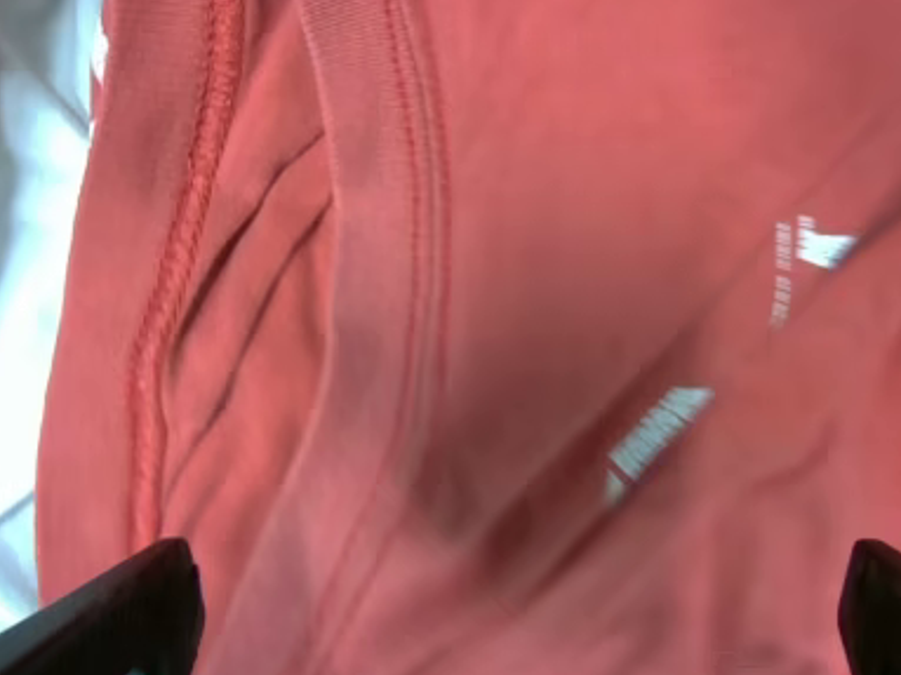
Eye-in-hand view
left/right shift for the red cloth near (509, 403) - 0.003 m left
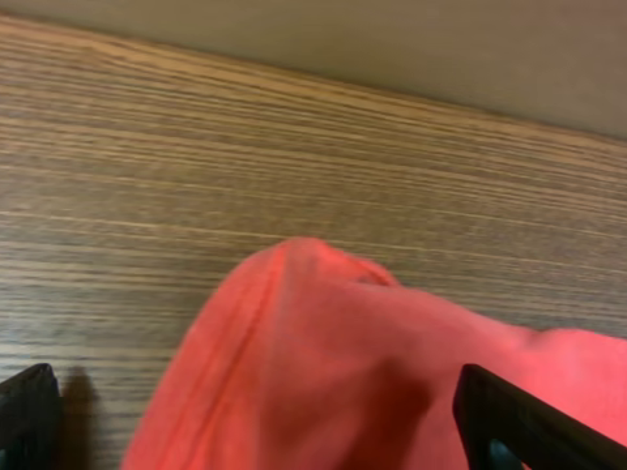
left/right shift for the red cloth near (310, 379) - 0.015 m right
